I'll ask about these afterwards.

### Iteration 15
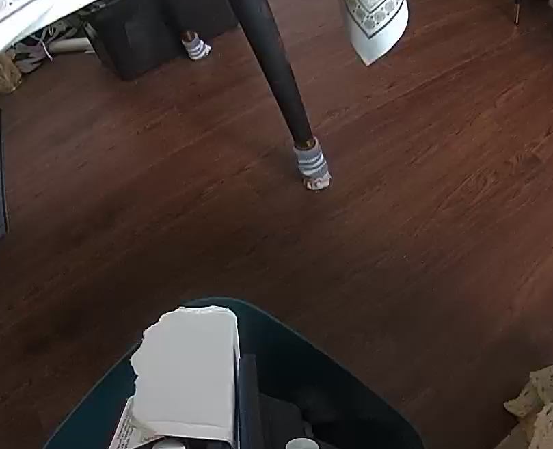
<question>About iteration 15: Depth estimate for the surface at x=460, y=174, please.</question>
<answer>695 mm.</answer>
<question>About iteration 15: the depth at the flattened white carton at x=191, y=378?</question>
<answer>100 mm.</answer>

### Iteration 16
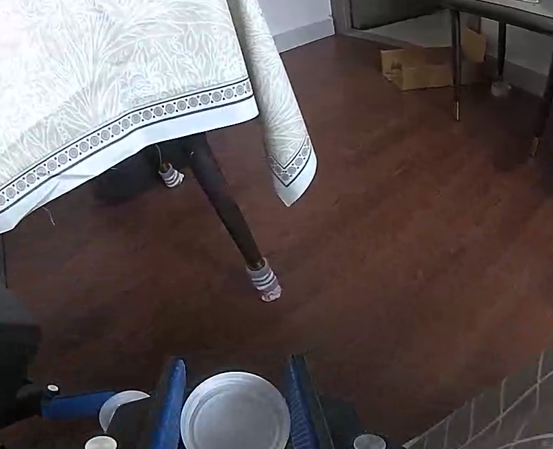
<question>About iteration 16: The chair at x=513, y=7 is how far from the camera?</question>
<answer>921 mm.</answer>
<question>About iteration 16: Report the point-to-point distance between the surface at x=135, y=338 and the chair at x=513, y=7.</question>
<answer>1283 mm.</answer>
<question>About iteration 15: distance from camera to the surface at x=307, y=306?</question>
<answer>584 mm.</answer>
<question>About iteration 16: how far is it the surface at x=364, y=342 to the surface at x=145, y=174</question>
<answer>781 mm.</answer>
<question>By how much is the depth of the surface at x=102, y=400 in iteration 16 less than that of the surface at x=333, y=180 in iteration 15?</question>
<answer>468 mm.</answer>
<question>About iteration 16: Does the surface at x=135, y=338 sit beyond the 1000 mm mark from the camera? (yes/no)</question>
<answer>No.</answer>
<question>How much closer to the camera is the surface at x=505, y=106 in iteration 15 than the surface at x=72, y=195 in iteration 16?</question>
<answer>473 mm.</answer>
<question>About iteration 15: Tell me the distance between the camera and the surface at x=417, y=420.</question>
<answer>472 mm.</answer>
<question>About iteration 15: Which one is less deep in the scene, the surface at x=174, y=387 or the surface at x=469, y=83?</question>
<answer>The surface at x=174, y=387.</answer>
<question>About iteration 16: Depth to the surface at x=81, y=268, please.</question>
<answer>991 mm.</answer>
